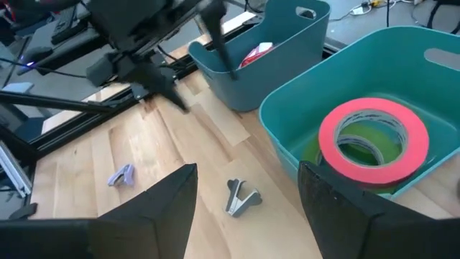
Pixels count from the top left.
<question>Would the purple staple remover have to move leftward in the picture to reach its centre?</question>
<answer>no</answer>
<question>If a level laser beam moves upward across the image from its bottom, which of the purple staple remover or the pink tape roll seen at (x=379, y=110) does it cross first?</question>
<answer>the purple staple remover</answer>
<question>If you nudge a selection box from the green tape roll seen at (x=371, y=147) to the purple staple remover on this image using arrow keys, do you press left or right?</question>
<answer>left</answer>
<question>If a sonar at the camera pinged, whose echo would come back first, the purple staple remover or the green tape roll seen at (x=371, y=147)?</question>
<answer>the green tape roll</answer>
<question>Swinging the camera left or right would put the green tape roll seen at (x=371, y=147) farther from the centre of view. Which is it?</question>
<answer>left</answer>
